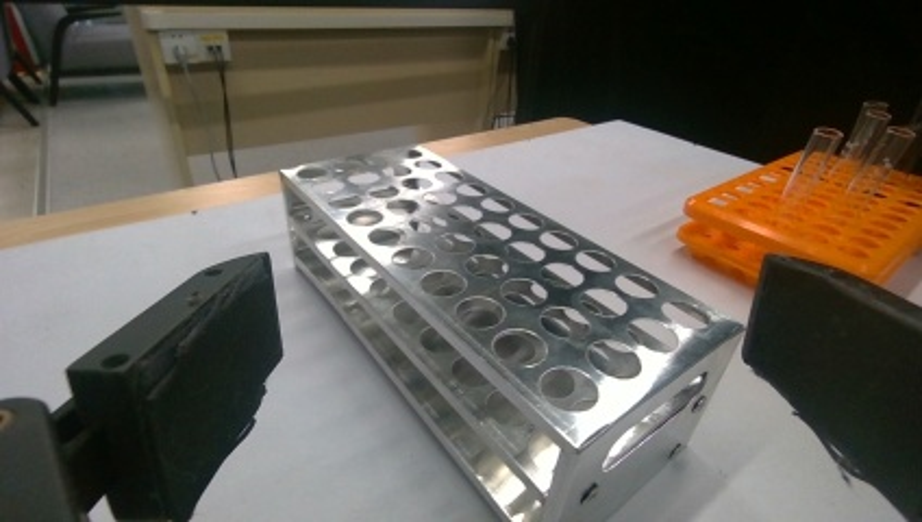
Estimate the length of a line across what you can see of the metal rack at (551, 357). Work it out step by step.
True span ≈ 25.4 cm
Edge pixels: (291, 237), (677, 451)
Span in pixels = sqrt((677 - 291)^2 + (451 - 237)^2) = 441 px
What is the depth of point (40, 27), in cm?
258.3
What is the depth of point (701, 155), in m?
0.597
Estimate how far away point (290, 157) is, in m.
1.607
